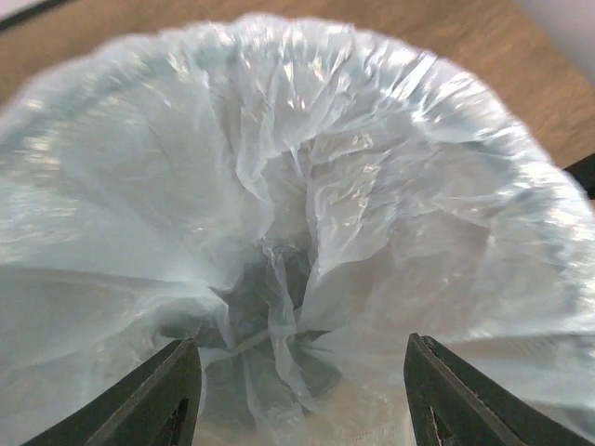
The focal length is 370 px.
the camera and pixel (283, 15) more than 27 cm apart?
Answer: yes
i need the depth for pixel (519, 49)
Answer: approximately 50.5 cm
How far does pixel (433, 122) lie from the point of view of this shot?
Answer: approximately 14.9 cm
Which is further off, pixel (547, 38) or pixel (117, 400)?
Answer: pixel (547, 38)
